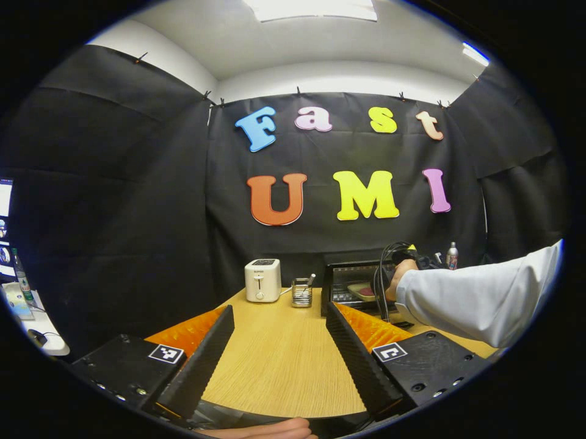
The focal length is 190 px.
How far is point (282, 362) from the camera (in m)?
0.309
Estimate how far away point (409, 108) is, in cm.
88.3
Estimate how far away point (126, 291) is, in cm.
54.9
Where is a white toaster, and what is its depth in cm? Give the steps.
Pixel: (262, 269)
Opposite edges: (245, 280), (281, 280)
Apparent size = 281 − 245 = 36 px
Physical size ≈ 12.9 cm
Depth = focal length × physical size ÷ apparent size = 190 × 12.9 ÷ 36 = 68.1 cm
